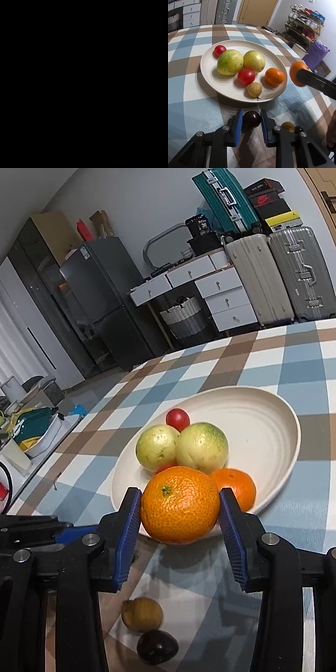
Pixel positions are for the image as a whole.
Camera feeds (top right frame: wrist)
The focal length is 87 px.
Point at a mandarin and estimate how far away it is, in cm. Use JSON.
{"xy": [274, 76], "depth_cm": 16.4}
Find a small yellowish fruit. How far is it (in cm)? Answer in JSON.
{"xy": [254, 89], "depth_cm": 14.1}
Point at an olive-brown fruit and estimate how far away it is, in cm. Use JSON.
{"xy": [288, 127], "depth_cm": 12.0}
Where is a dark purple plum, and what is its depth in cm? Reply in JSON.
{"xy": [251, 119], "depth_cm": 11.2}
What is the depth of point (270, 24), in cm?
196.1
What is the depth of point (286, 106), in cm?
17.4
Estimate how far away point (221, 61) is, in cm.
13.6
